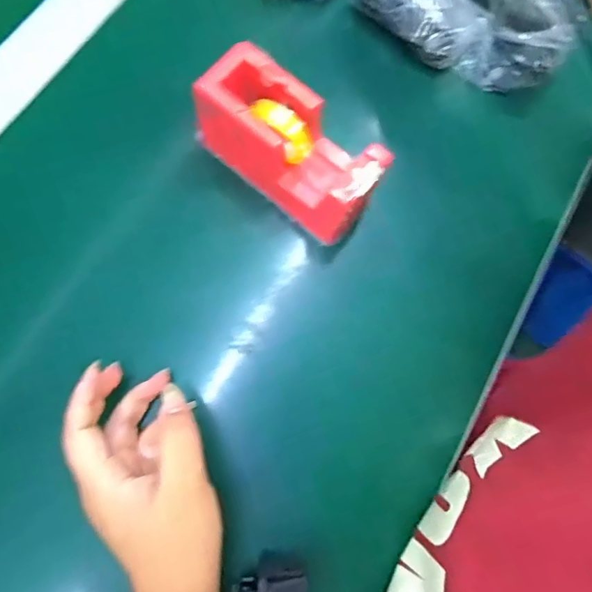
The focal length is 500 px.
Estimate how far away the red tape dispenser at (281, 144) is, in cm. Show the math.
Edges: (200, 76), (365, 207)
Physical size ≈ 14.4 cm
Size in the image = sqrt((365 - 200)^2 + (207 - 76)^2) = 211 px
Distance from the camera = focal length * physical size / size in the image = 500 * 14.4 / 211 = 34.1 cm
